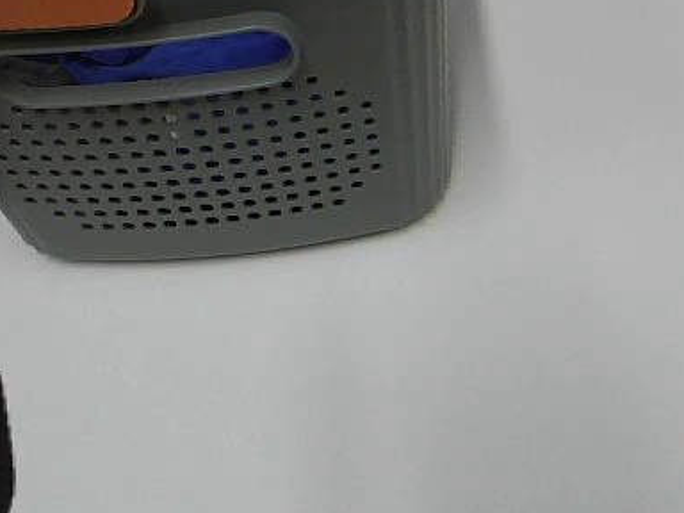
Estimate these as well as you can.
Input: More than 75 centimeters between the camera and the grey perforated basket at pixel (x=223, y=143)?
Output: no
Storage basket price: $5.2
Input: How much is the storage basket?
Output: $5.2
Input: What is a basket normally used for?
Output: It is used for storing or carrying things.
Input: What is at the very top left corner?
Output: It is part of a flat orange-brown object with a rounded corner.
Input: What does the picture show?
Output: A grey plastic basket with small holes and something blue inside sits on a plain white surface, with part of an orange-brown object at the top left.
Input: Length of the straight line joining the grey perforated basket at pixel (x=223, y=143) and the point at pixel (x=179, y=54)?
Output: Roughly 4.8 centimeters in a straight line.
